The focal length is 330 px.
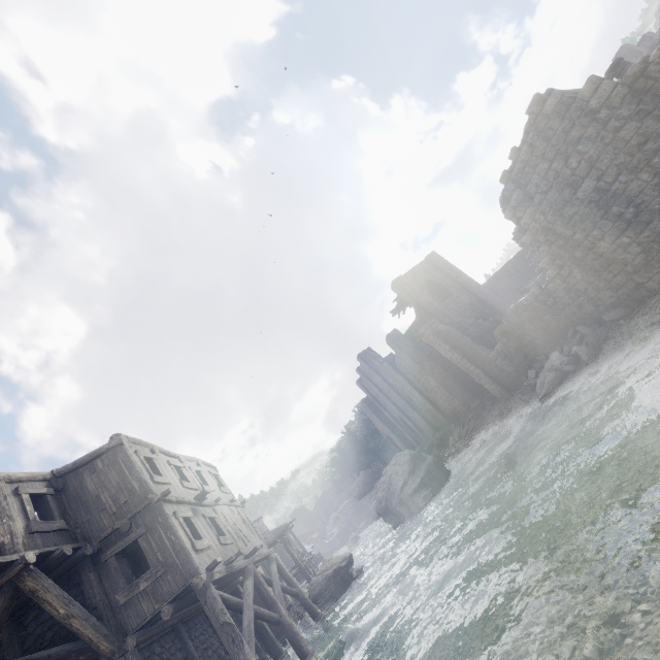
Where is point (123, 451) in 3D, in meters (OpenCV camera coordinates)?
(-7.18, 4.21, 11.46)

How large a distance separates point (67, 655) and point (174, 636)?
3175 mm

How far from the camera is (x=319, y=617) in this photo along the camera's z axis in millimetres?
16094

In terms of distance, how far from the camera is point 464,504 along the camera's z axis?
1492 cm

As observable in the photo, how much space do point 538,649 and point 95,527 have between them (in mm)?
11777

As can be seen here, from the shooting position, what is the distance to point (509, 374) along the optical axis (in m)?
20.8

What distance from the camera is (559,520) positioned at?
24.9ft

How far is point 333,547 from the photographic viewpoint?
50.8 m

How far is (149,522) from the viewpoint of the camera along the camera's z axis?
10.3 metres

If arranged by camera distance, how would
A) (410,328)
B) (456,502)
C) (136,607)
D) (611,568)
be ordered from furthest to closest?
(410,328) → (456,502) → (136,607) → (611,568)

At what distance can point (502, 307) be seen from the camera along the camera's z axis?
99.6 ft

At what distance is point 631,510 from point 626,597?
74.9 inches

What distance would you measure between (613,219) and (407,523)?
65.2 ft

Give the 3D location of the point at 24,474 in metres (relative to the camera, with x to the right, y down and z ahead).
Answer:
(-9.30, 4.41, 10.04)

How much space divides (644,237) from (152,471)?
1905 cm

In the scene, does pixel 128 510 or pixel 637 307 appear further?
pixel 637 307

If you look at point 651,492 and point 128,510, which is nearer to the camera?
point 651,492

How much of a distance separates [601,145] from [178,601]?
1918 centimetres

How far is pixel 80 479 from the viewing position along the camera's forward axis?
11148 millimetres

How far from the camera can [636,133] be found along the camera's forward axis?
9.96 m

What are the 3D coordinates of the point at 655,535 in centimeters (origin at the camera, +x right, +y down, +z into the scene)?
(495, 313, 502)

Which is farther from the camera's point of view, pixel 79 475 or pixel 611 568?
pixel 79 475

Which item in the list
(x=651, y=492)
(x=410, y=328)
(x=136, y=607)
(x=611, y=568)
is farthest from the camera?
(x=410, y=328)
